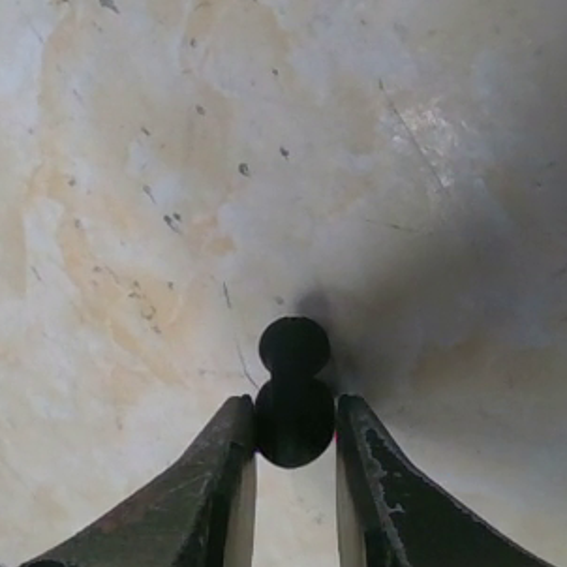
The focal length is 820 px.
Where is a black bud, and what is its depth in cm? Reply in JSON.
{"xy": [293, 397], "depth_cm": 14.3}
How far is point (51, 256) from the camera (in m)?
0.188
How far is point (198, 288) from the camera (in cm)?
16.4
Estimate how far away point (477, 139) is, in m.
0.113
